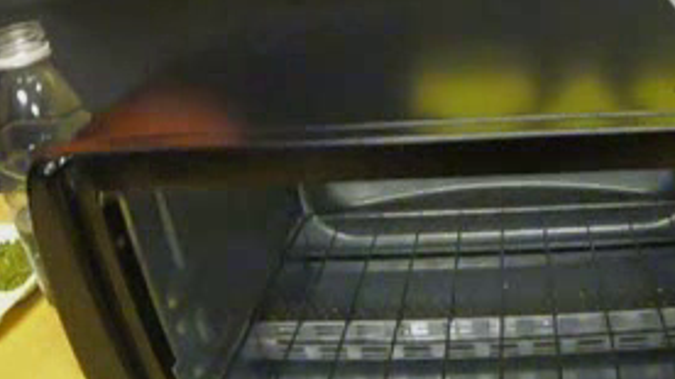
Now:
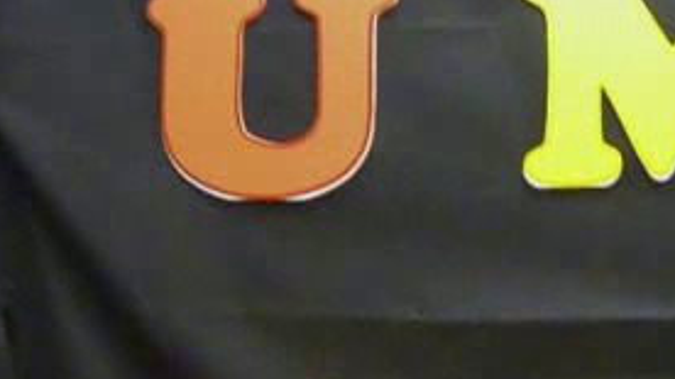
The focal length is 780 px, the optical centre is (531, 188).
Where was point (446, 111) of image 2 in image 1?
out of view
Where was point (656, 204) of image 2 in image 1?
out of view
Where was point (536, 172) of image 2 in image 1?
out of view
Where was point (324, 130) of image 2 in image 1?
out of view
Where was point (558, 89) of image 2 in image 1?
out of view
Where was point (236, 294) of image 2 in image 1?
out of view
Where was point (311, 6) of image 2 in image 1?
out of view
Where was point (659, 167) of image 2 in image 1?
out of view
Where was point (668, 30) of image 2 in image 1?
out of view
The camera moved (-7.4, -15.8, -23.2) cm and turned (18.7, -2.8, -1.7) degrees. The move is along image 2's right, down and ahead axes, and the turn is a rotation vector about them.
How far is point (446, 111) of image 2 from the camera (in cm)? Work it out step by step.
Match in image 1: out of view, so can't triangulate
Depth by eye ≈ 87.3 cm
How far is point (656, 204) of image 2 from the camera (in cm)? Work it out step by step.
Match in image 1: out of view, so can't triangulate
Depth by eye ≈ 86.3 cm
